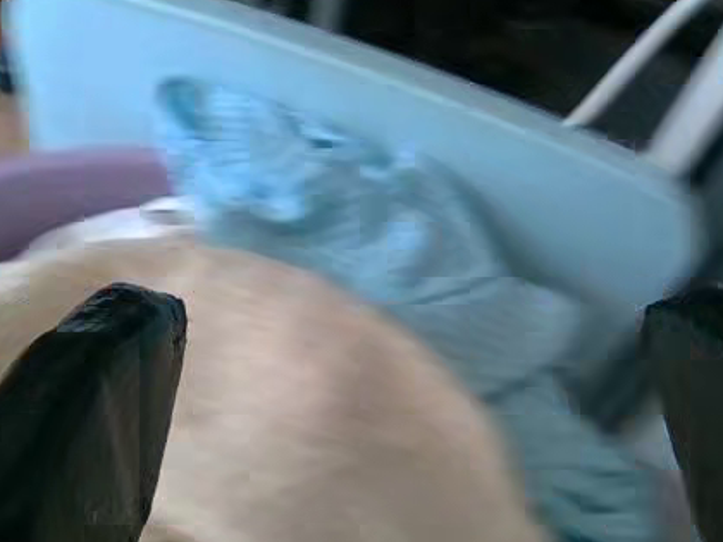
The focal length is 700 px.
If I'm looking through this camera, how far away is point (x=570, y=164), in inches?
12.7
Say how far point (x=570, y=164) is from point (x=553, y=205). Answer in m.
0.021
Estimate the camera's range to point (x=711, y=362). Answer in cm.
8.6
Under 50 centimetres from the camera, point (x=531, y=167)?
yes
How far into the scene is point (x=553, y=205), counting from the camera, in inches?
13.1
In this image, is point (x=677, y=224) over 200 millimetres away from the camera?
yes
